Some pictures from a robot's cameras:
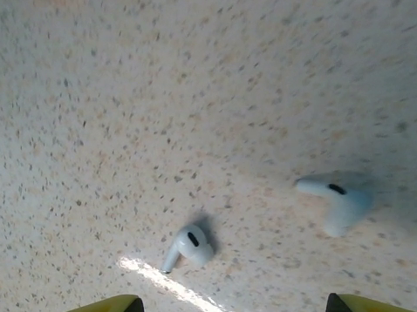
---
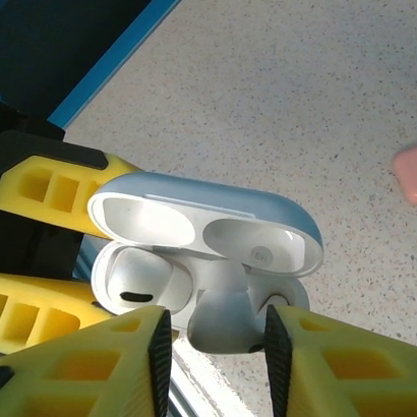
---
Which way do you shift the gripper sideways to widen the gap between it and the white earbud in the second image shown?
Right.
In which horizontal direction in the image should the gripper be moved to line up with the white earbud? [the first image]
Right.
